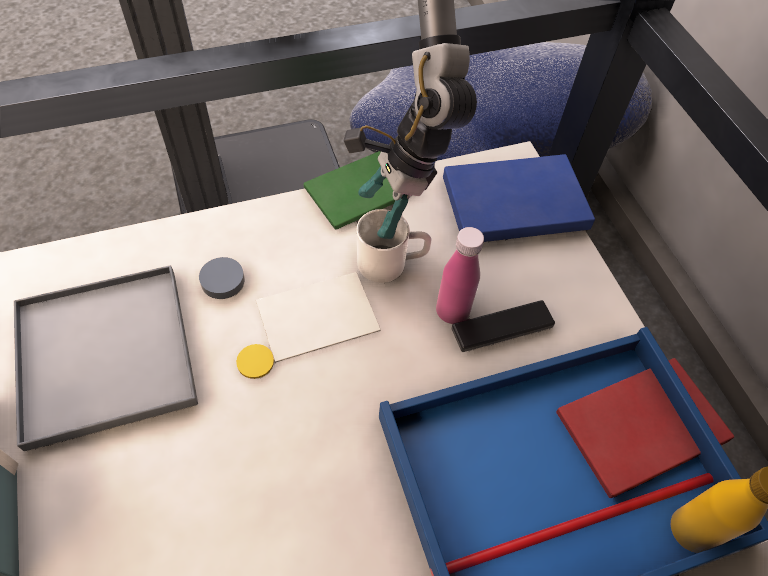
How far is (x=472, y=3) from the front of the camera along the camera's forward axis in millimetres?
2660

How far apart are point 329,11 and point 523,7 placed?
161.3 centimetres

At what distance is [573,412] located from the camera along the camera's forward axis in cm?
88.9

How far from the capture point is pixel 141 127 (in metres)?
2.22

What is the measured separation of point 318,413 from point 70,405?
33.0 cm

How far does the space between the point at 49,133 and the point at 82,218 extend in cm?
40.8

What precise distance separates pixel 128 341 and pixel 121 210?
121.2cm

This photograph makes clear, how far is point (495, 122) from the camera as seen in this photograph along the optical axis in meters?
1.77

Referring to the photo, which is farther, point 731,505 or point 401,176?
point 401,176

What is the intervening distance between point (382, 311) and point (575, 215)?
36.0cm

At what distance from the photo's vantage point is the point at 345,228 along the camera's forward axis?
3.519 ft

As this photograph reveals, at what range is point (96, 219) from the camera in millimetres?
1994

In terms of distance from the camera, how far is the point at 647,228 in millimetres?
1961

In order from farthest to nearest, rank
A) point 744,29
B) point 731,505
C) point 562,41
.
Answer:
point 562,41 → point 744,29 → point 731,505

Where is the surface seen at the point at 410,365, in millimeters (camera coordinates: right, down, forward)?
(38, 111, 940)

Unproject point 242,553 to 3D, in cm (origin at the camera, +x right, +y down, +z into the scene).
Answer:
(-17.0, 31.9, 79.1)

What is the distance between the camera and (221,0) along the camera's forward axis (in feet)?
8.62

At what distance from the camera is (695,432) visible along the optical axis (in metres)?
0.87

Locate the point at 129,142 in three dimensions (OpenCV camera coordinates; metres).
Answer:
(-0.842, -0.482, 2.177)

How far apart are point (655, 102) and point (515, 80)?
15.97 inches

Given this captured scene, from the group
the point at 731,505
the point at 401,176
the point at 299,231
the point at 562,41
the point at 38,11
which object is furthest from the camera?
the point at 38,11

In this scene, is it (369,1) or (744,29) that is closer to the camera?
(744,29)

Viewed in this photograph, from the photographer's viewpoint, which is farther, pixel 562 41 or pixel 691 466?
pixel 562 41
